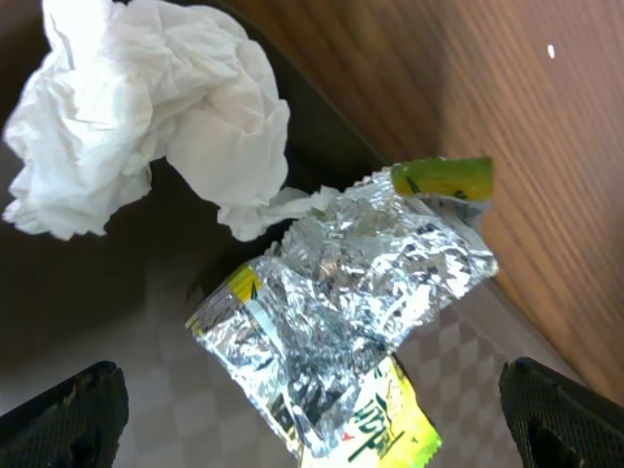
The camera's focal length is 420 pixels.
Q: distance between the spot at pixel (499,125) and the spot at pixel (458,52) (meters)? Approx. 0.041 m.
the spot at pixel (224,308) further from lens than the spot at pixel (490,232)
Write 1 for yes and 0 for no. 0
Report the depth difference of the spot at pixel (458,52) with respect to the spot at pixel (276,156). (Unit: meters) Approx. 0.067 m.
From where this photo was taken, how far away is the spot at pixel (382,195) (meters)? Approx. 0.119 m.
